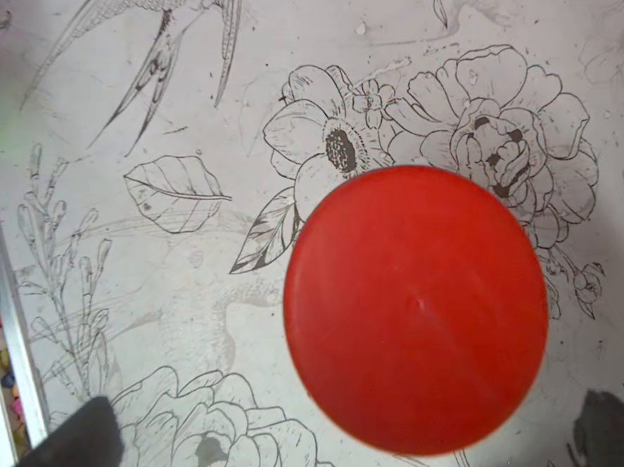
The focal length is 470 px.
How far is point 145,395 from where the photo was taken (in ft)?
0.860

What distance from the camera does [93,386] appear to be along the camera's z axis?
0.873ft

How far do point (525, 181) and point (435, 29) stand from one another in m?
0.092

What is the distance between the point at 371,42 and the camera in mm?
252

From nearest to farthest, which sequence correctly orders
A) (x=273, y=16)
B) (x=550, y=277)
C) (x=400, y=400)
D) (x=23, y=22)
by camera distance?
(x=400, y=400)
(x=550, y=277)
(x=273, y=16)
(x=23, y=22)

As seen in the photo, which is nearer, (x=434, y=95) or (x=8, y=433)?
(x=434, y=95)

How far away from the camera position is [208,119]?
0.263 m

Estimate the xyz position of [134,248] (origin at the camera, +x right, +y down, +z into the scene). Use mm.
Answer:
(-93, 5, 266)

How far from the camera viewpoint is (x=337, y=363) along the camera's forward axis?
119 mm

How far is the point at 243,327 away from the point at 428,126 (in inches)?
5.43

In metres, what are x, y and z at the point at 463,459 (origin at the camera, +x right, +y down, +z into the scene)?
(0.074, 0.099, 0.240)

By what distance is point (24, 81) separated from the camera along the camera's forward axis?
10.98 inches

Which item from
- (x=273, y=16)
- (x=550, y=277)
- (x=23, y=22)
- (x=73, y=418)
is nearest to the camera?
(x=73, y=418)

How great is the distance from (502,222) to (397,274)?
29 mm

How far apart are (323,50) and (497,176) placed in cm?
11.4

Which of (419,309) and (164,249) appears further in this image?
(164,249)

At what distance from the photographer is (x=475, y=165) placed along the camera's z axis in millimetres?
243

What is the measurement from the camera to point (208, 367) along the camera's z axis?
25.8 centimetres

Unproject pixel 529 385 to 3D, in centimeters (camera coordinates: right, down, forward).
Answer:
(5.2, 3.3, 11.4)

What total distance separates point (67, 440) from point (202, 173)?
0.604ft

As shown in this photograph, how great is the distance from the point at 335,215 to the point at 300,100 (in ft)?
0.495

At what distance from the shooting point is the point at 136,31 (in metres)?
0.271

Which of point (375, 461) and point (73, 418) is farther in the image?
point (375, 461)
